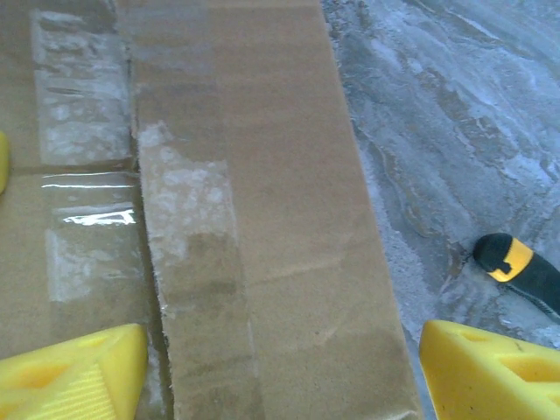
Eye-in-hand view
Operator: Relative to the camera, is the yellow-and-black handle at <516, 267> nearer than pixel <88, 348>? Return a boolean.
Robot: False
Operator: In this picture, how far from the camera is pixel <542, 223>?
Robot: 0.32 meters.
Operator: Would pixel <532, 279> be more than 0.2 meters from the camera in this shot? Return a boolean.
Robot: True
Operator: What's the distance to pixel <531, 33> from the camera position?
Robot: 0.36 meters.
